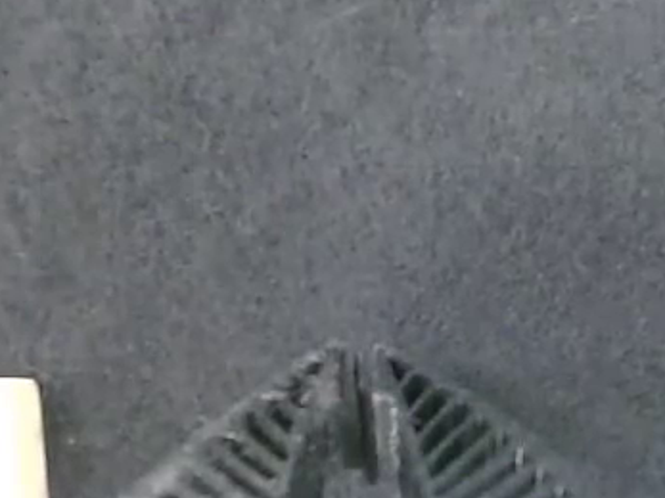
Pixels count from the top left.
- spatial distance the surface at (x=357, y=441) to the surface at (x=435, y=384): 17 millimetres
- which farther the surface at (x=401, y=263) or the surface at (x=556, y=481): the surface at (x=401, y=263)
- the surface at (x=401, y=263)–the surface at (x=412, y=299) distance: 6 millimetres
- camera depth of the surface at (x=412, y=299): 134 millimetres
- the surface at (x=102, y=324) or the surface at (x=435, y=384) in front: the surface at (x=435, y=384)
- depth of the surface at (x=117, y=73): 138 millimetres
